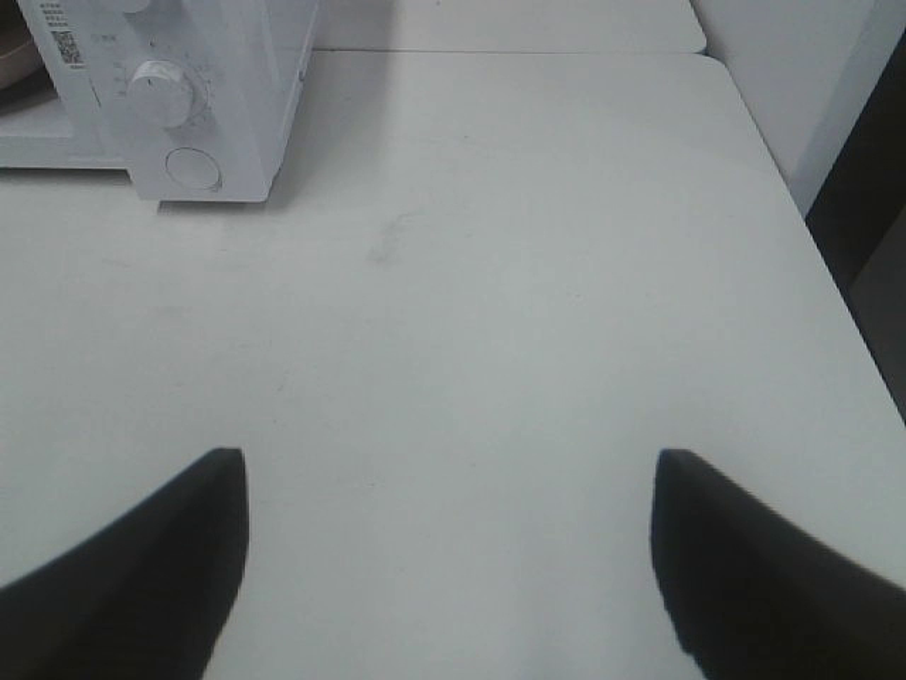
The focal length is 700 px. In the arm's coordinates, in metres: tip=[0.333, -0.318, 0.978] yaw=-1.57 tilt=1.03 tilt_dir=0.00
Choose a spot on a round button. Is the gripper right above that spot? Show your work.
Round button: pixel (194, 170)
Spot straight below the gripper: below the image
Error right in the image ≈ -0.170 m
Error up in the image ≈ 0.334 m
Image right, in the arm's axes = (cos(yaw), sin(yaw)) = (cos(-1.57), sin(-1.57)) = (0.001, -1.000)
Image up, in the arm's axes = (-sin(yaw), cos(yaw)) = (1.000, 0.001)
Move = error right · image right + error up · image up = -0.170 · (0.001, -1.000) + 0.334 · (1.000, 0.001) = (0.334, 0.170) m
Goal = tip + move = (0.333, -0.318) + (0.334, 0.170) = (0.667, -0.148) m
Distance to move = √(0.334² + 0.170²) = 0.375 m
Lined up (within 0.02 m)? 0.375 ≥ 0.02, so no
